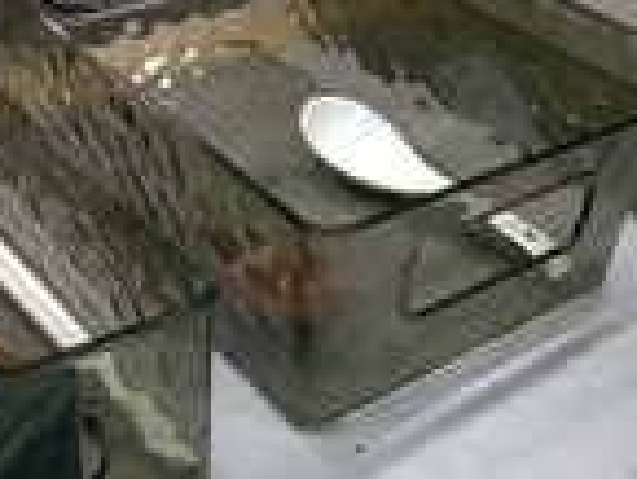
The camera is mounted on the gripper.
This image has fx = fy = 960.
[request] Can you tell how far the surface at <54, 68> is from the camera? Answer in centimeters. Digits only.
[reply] 35.9
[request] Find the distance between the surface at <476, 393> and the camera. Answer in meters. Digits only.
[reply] 0.315
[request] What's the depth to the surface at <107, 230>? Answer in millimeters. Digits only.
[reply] 276
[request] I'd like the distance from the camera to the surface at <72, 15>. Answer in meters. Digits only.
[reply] 0.469
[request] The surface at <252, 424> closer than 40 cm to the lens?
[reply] yep
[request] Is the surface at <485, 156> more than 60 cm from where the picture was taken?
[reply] nope
